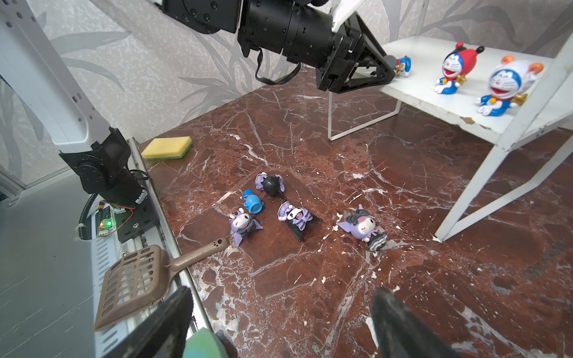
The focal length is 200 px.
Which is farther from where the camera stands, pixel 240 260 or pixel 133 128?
pixel 133 128

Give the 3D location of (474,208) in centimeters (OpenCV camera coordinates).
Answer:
(30.9, 4.1, 31.7)

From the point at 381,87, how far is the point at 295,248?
10.29 inches

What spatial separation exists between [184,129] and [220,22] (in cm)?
48.5

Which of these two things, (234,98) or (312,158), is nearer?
(312,158)

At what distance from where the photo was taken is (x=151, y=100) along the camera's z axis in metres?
0.652

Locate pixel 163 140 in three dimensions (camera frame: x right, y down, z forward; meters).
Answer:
(-0.329, -0.108, 0.576)

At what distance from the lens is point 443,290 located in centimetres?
25.1

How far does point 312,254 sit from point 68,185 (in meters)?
0.646

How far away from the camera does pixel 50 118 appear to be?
284 millimetres

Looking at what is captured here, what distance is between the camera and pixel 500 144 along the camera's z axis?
7.36 inches

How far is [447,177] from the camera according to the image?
0.365 meters

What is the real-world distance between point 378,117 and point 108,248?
65.5 centimetres

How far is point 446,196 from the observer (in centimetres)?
33.9

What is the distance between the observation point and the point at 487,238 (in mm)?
285

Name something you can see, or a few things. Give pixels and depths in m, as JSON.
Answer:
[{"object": "blue-headed figurine", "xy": [252, 201], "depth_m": 0.364}]

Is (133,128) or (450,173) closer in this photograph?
(450,173)

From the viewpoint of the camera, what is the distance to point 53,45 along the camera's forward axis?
487 mm
